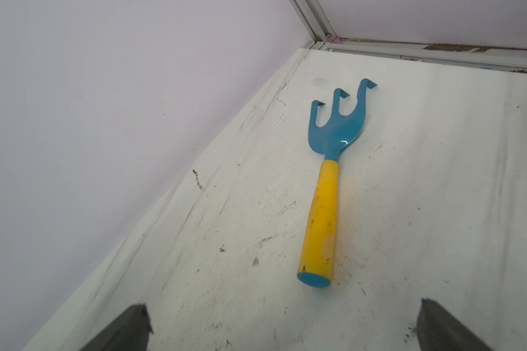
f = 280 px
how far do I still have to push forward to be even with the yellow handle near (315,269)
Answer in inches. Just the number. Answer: 3.3
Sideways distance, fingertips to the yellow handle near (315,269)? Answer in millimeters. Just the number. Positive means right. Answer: 25
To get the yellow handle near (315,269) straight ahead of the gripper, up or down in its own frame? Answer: down
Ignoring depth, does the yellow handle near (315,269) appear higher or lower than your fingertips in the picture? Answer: higher
